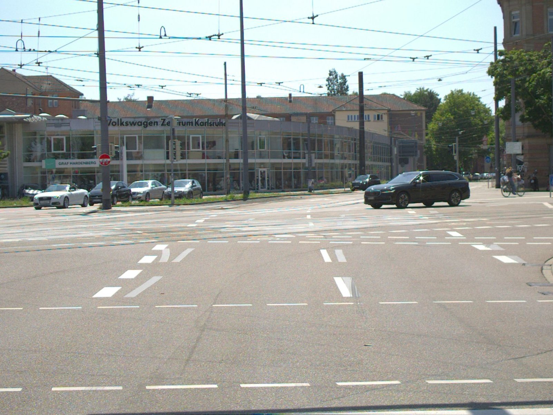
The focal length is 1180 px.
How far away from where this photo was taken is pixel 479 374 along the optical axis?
9.51 meters

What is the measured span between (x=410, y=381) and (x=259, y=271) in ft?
35.5

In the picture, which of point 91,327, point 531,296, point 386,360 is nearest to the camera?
point 386,360

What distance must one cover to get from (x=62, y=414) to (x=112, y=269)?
41.0 feet

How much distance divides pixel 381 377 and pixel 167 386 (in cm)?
177

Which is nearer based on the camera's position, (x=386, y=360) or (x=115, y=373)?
(x=115, y=373)

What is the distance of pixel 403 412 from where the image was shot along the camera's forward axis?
7.95 meters

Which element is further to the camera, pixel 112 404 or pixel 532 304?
pixel 532 304

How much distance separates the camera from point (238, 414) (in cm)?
791

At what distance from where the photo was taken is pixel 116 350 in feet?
35.5

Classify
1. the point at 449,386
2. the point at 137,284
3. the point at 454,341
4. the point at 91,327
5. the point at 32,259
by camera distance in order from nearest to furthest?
the point at 449,386
the point at 454,341
the point at 91,327
the point at 137,284
the point at 32,259

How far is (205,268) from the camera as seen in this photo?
20.4 metres

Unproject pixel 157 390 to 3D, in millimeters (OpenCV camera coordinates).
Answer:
(-861, 1316, 8587)

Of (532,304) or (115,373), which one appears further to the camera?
(532,304)

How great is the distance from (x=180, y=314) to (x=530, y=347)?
4.40m

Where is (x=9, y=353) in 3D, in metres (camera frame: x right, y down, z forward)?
(-2.38, 1.30, 10.56)

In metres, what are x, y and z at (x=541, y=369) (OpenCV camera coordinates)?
(2.16, 1.31, 9.67)

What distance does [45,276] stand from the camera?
19.0m

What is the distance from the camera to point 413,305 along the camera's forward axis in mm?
14664

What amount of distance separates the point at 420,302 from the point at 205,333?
415 centimetres

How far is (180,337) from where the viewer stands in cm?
1171

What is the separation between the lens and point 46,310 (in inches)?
561

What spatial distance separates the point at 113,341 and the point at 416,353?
2.91m
